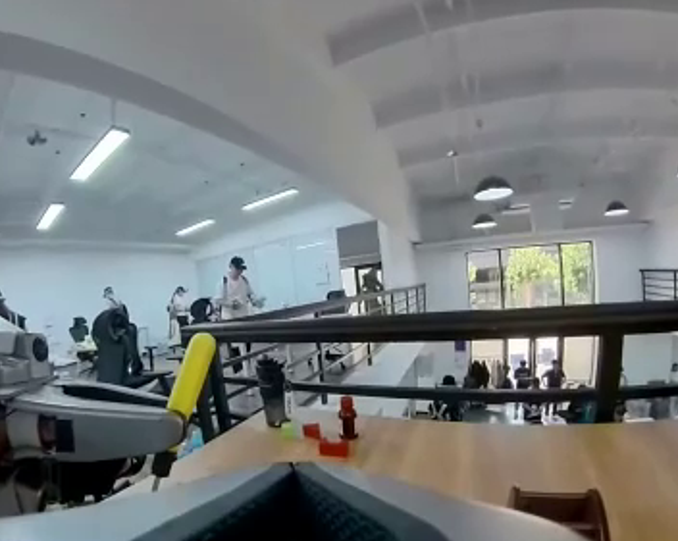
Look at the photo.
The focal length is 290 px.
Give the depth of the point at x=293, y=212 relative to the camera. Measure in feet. roughly 19.1 ft
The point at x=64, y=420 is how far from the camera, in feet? roughly 0.3 ft
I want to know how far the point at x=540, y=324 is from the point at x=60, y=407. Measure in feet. roughly 2.9 ft
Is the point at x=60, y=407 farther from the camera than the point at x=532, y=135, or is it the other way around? the point at x=532, y=135
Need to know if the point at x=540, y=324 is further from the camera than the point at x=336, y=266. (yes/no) no
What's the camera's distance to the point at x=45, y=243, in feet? roughly 12.6 ft
